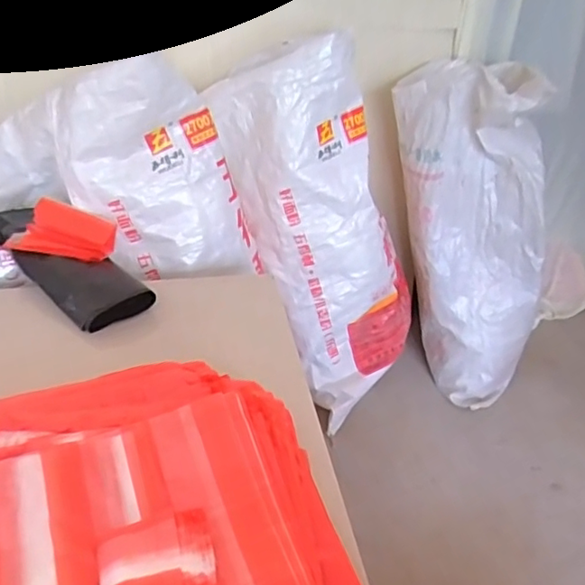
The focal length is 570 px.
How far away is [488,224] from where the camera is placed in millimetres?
1115

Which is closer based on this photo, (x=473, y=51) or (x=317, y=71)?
(x=317, y=71)

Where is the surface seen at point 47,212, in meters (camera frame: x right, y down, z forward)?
(-0.358, -0.117, 0.829)

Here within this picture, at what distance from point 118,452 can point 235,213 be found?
51.6 cm

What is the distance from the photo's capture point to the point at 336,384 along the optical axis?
1.160 m

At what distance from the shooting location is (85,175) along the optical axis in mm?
831

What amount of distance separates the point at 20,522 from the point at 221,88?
28.64 inches

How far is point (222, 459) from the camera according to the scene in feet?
1.669

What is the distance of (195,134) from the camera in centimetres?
86.5

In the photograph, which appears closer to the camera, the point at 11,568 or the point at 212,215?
the point at 11,568

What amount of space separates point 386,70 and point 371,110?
0.091 m

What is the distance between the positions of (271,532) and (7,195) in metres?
0.717

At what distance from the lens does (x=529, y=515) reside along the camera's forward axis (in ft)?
3.392

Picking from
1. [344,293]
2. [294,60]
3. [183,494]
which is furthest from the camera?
[344,293]

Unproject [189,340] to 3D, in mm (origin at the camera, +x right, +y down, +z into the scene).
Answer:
(-138, 65, 757)

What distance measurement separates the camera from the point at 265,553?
1.509 ft

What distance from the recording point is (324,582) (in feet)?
1.569

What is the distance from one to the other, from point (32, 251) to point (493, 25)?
98.8 cm

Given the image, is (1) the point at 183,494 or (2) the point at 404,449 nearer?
(1) the point at 183,494

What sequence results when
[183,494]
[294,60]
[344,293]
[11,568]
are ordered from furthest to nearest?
[344,293]
[294,60]
[183,494]
[11,568]

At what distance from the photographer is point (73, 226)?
82.9 cm

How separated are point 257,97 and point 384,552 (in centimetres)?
80.7

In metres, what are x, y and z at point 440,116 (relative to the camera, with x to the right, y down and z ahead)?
(0.259, -0.310, 0.996)
